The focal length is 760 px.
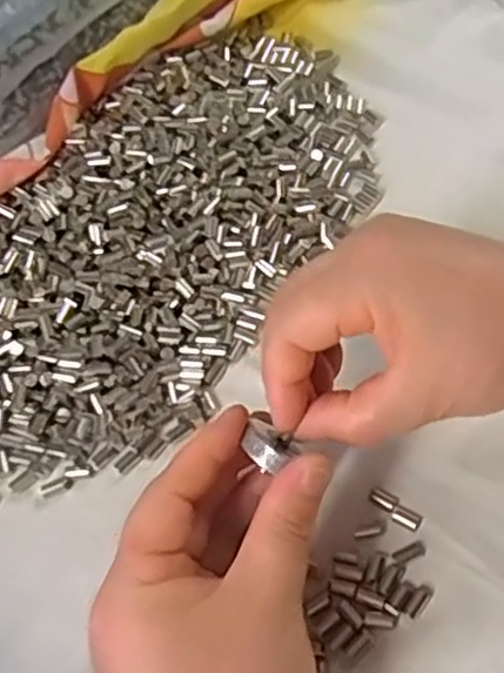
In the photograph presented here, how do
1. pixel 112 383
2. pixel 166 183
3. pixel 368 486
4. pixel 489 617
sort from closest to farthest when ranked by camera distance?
pixel 489 617, pixel 368 486, pixel 112 383, pixel 166 183

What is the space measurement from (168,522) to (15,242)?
7.15 inches

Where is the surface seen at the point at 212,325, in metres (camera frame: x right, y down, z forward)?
(-0.018, -0.006, 0.356)

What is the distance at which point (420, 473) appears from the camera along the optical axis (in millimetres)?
312

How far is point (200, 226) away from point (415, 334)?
162 mm

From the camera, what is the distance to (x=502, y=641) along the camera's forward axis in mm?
278

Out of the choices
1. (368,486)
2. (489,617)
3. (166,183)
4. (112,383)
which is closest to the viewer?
(489,617)

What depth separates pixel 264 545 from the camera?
9.71 inches

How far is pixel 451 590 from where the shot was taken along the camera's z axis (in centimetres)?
29.0

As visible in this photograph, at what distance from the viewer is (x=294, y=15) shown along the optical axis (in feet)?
1.46

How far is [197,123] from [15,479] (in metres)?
0.20

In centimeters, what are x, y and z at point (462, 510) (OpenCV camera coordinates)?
(8.3, 6.8, 30.3)

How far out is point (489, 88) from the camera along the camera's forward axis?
15.78 inches

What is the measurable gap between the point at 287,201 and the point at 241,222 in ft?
0.09

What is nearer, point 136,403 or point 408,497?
point 408,497

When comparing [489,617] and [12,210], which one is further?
[12,210]

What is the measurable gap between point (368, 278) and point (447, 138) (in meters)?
0.19

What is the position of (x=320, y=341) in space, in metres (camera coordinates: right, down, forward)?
(0.022, 0.001, 0.245)

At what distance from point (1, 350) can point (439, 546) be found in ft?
0.68

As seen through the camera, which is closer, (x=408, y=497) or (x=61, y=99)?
(x=408, y=497)

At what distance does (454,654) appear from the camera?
11.00 inches

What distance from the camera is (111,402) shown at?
0.34 meters

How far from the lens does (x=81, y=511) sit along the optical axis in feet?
1.08
